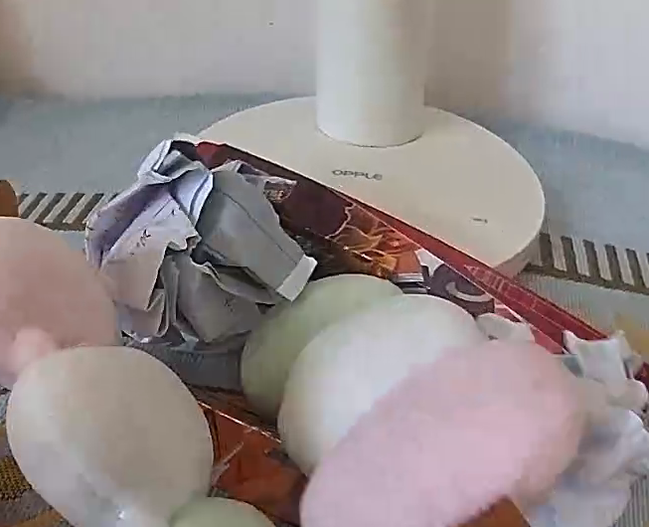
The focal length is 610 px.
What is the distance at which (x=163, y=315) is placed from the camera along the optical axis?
0.463 feet

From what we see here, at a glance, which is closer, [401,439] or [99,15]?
[401,439]

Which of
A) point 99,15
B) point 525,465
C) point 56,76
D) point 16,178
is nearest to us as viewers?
point 525,465

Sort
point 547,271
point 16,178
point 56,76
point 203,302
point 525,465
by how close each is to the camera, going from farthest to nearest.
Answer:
point 56,76, point 16,178, point 547,271, point 203,302, point 525,465

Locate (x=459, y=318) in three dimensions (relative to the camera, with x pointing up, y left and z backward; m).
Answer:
(-0.011, -0.029, -0.131)

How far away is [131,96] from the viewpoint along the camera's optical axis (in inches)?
14.36

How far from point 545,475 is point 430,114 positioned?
245mm

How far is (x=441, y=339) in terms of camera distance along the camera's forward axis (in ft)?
0.40

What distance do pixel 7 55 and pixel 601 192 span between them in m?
0.36

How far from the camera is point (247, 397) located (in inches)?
5.92

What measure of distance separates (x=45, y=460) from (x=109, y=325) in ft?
0.11

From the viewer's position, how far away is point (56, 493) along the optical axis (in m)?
0.09

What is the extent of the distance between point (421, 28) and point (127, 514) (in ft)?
0.75

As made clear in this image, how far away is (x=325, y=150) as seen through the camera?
0.27 m

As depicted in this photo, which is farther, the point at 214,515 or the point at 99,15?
the point at 99,15

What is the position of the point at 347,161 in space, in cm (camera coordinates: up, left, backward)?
(4.4, -1.1, -26.5)

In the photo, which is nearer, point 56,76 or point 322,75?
point 322,75

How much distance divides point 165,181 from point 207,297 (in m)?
0.03

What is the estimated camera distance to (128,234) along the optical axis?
14.4cm

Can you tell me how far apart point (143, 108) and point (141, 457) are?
294 mm

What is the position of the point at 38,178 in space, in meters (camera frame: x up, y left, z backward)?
(0.050, 0.145, -0.294)

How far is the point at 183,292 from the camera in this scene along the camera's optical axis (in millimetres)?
143

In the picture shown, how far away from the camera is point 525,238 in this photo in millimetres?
225
